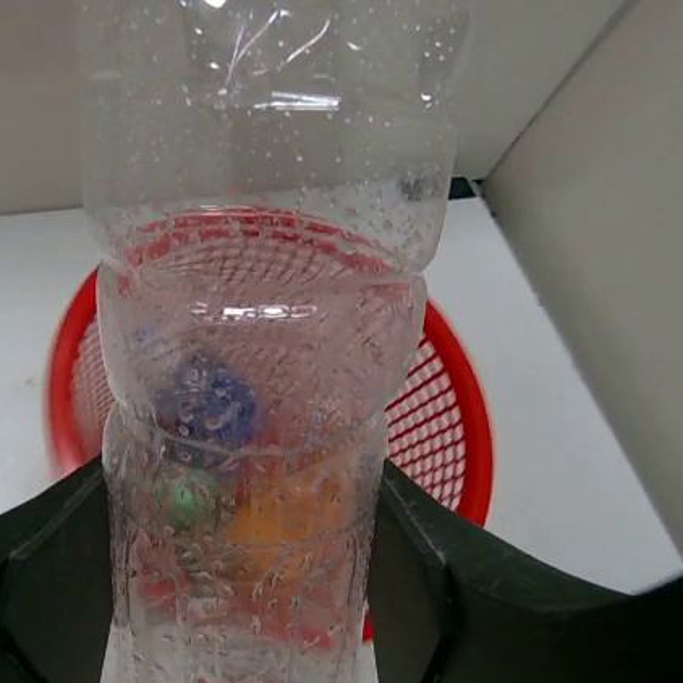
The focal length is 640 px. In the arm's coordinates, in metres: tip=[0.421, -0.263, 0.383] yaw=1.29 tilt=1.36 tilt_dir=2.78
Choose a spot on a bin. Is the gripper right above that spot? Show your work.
Bin: at (465, 462)
Going straight down, the gripper lands at: (80, 630)
Offset right in the picture: about 0.200 m
Offset up in the picture: about 0.086 m
Picture right, in the arm's axes = (cos(yaw), sin(yaw)) = (cos(1.29), sin(1.29)) = (0.277, 0.961)
Picture up, in the arm's axes = (-sin(yaw), cos(yaw)) = (-0.961, 0.277)
Move = offset right * picture right + offset up * picture up = 0.200 * (0.277, 0.961) + 0.086 * (-0.961, 0.277) = (-0.027, 0.216) m
Target = tip + move = (0.421, -0.263) + (-0.027, 0.216) = (0.394, -0.047) m
Length of the move = sqrt((-0.027)^2 + 0.216^2) = 0.218 m
Lined up (within 0.02 m)? 0.218 >= 0.02, so no
